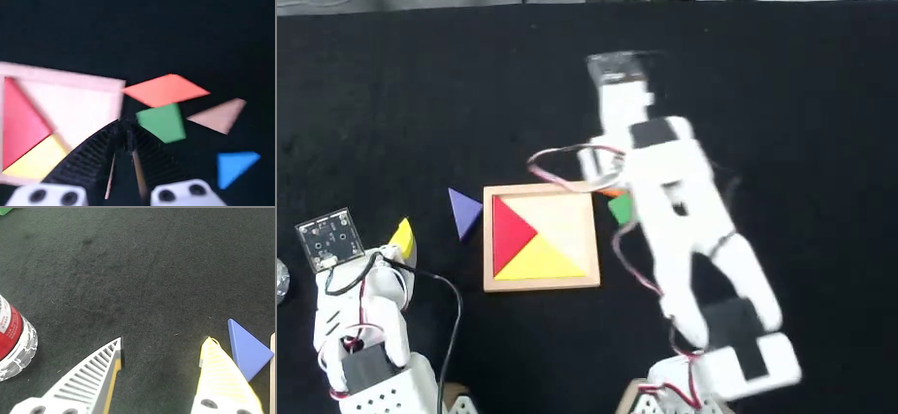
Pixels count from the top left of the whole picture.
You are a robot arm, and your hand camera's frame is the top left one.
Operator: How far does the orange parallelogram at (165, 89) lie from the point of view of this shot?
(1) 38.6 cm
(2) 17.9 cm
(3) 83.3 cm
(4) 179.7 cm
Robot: (2) 17.9 cm
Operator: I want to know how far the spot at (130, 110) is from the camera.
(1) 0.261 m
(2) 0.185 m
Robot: (2) 0.185 m
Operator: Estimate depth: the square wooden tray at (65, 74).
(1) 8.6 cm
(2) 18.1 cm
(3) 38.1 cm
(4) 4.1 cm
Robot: (2) 18.1 cm
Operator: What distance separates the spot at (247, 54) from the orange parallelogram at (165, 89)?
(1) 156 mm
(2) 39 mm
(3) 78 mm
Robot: (3) 78 mm
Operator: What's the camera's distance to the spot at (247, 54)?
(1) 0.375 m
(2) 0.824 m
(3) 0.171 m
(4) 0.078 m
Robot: (3) 0.171 m
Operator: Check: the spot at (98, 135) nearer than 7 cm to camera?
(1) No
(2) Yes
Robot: (1) No
